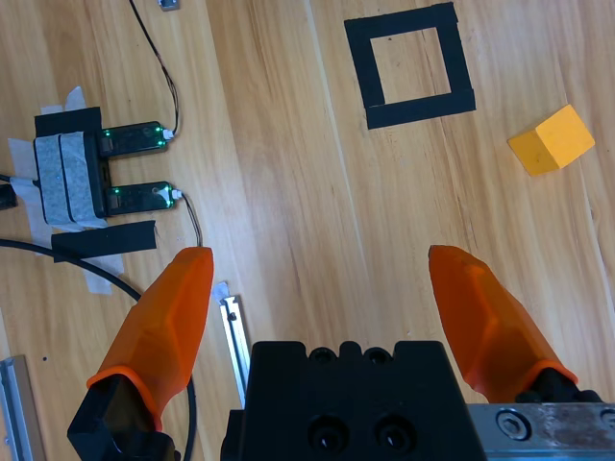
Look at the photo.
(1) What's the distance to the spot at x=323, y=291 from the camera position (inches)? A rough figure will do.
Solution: 13
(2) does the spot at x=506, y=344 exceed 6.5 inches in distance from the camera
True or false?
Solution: false
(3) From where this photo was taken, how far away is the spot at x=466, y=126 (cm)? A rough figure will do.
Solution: 34
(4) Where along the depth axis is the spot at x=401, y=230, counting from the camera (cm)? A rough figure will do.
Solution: 34
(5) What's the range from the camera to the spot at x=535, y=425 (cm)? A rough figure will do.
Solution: 7
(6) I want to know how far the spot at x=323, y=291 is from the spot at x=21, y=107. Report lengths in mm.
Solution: 308
